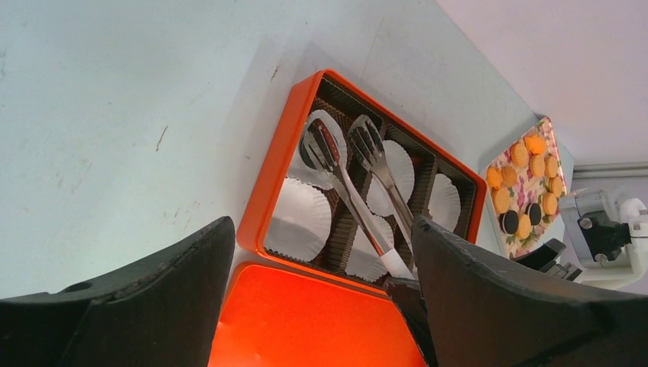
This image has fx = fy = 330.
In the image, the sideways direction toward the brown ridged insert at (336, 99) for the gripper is right.
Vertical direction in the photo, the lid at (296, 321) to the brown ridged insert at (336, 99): up.
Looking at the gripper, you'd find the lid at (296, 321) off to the left in this shot.
